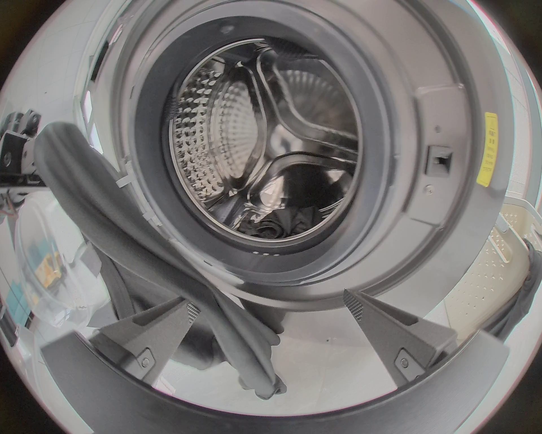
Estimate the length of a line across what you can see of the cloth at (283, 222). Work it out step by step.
True span ≈ 18.4 cm
Edges: (240, 231), (321, 215)
Span in the image = √((321 − 240)² + (231 − 215)²) = 83 px
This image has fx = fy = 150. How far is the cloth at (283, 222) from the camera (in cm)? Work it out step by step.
Distance from the camera = focal length × true span ÷ span in the image = 150 × 18.4 ÷ 83 = 33.3 cm
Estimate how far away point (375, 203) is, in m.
0.096
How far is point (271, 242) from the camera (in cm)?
27.2
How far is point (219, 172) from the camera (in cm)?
47.2
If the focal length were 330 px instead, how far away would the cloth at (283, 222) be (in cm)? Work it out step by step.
Distance from the camera = focal length × true span ÷ span in the image = 330 × 18.4 ÷ 83 = 73.2 cm
